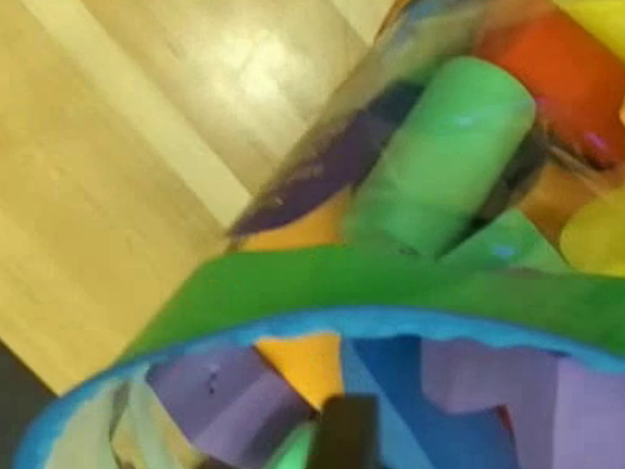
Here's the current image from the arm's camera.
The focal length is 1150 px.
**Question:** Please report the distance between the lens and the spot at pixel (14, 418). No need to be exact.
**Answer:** around 219 cm

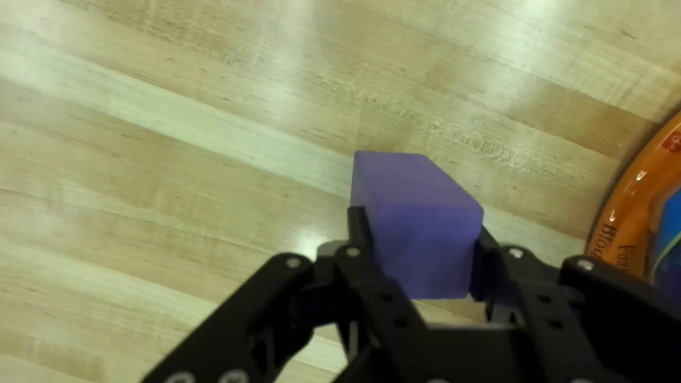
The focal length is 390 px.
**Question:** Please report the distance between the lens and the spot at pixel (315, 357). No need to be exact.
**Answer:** around 28 cm

